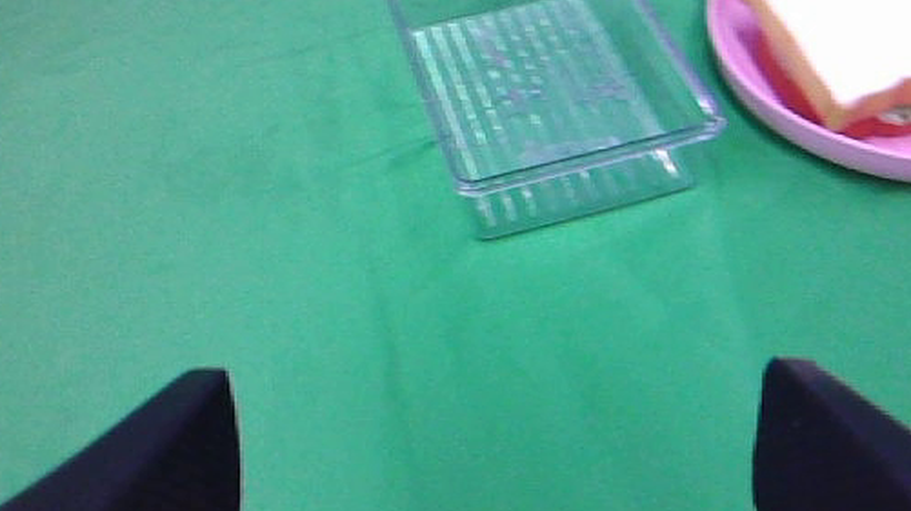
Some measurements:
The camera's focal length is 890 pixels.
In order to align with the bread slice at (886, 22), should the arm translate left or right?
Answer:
right
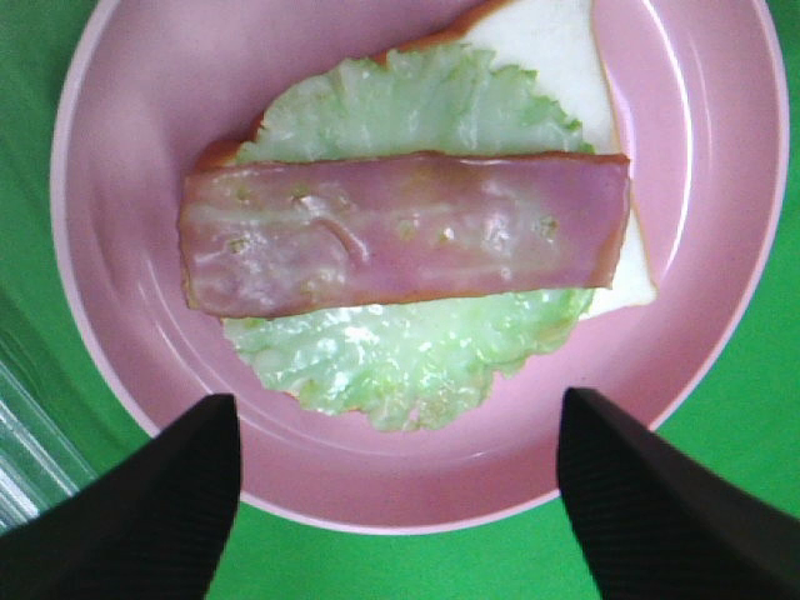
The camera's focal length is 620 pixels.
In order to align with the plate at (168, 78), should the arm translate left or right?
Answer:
left
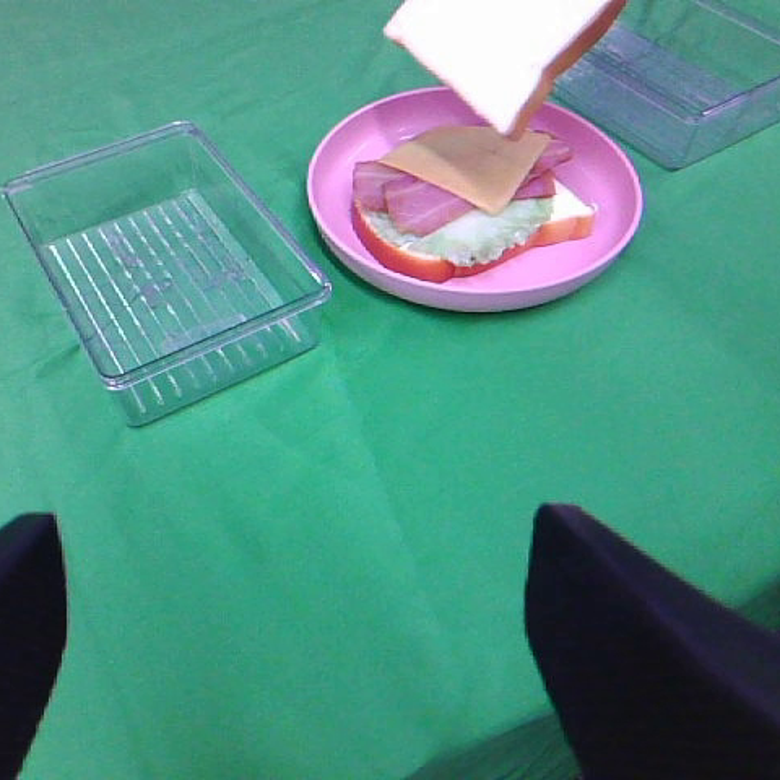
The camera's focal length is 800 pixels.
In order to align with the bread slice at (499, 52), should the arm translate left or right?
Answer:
right
